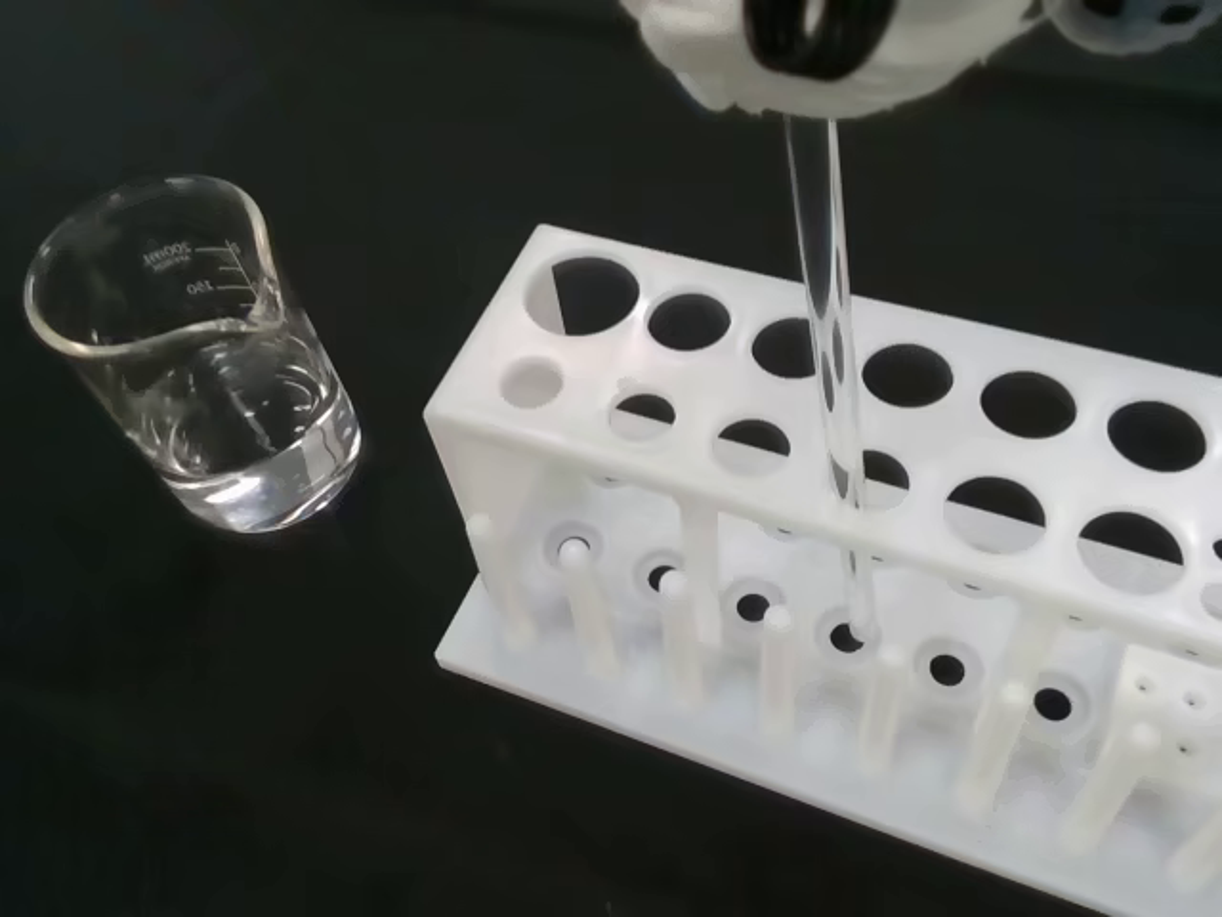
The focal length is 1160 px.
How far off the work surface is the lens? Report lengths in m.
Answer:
0.315 m
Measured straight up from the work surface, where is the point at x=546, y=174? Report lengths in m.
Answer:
0.000 m
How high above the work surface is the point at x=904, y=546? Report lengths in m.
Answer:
0.088 m
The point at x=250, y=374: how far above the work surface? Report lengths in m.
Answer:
0.064 m
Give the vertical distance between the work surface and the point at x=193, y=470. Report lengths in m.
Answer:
0.030 m
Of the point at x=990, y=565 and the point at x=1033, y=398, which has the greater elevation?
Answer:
the point at x=990, y=565
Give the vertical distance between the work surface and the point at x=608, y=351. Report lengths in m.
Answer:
0.088 m
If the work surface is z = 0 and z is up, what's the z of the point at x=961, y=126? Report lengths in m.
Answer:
0.000 m
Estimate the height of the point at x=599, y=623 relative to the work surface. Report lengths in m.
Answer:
0.036 m
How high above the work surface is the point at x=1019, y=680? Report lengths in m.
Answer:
0.054 m
